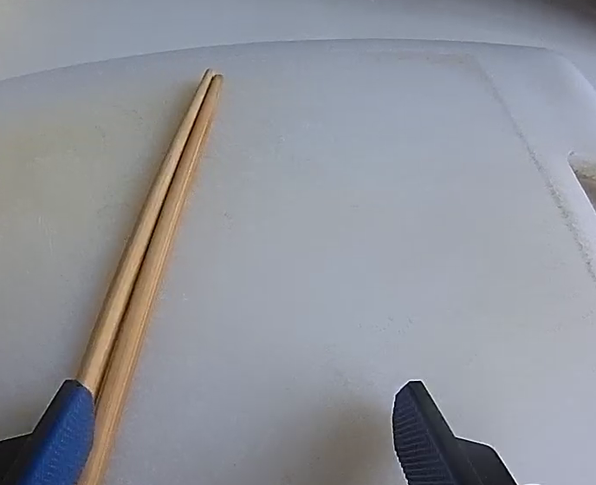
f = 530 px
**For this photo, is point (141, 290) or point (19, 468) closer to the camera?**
Point (19, 468).

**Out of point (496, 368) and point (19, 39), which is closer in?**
Point (496, 368).

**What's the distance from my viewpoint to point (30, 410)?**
126 mm.

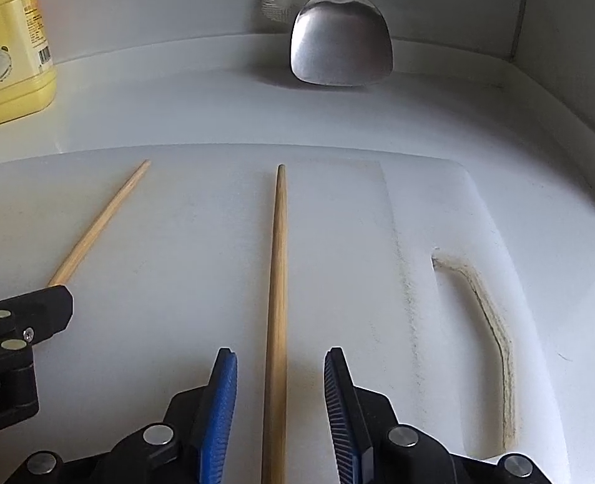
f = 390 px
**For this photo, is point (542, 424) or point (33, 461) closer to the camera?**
Point (33, 461).

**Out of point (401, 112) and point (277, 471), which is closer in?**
Point (277, 471).

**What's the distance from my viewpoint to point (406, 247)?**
177 mm.

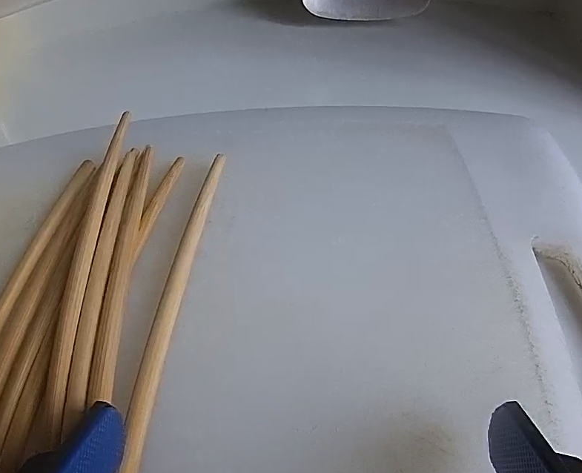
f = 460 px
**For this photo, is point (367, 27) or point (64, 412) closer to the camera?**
Point (64, 412).

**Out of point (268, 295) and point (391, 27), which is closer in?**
Point (268, 295).

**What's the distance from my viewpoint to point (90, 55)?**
318 mm.

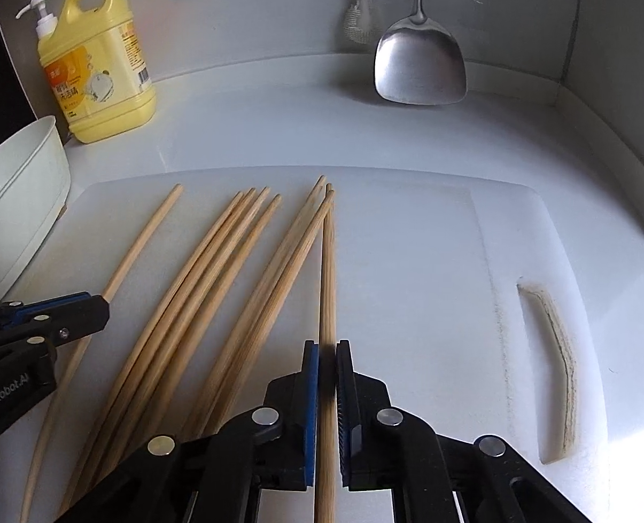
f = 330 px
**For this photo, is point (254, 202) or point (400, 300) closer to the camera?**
Point (400, 300).

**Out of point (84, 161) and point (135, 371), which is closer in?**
Point (135, 371).

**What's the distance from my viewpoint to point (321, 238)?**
183 mm.

